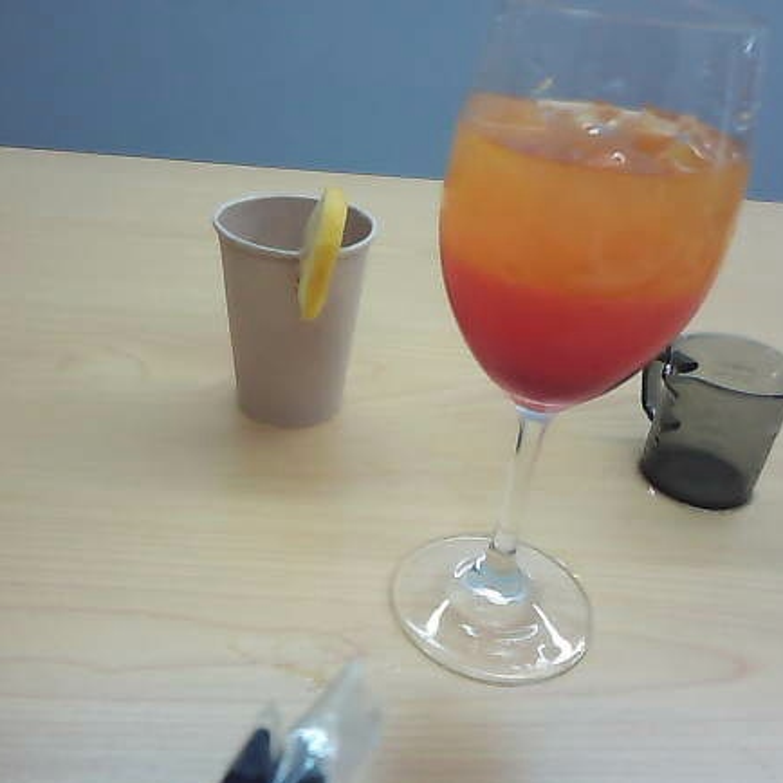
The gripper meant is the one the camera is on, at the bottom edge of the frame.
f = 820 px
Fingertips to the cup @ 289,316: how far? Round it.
Something like 27 centimeters.

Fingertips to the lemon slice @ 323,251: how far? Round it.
Something like 24 centimeters.

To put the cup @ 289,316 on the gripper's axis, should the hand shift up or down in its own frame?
Go down.

